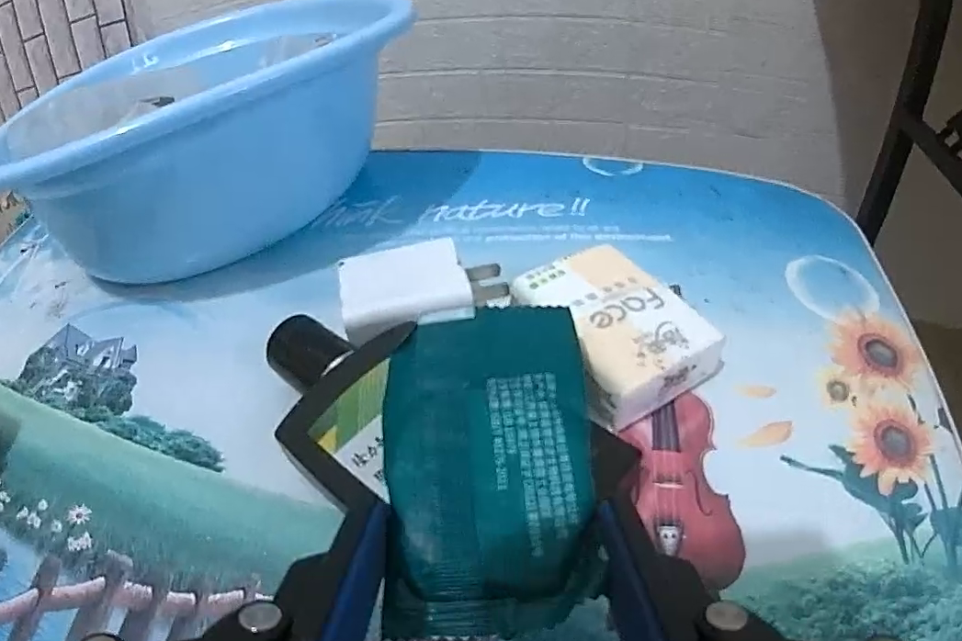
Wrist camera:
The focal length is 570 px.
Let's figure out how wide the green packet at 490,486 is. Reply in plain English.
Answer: From the image, the width of the green packet at 490,486 is estimated at 1.7 inches.
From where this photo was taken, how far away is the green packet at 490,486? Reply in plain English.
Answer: In camera coordinates, the green packet at 490,486 has a depth of 4.5 inches.
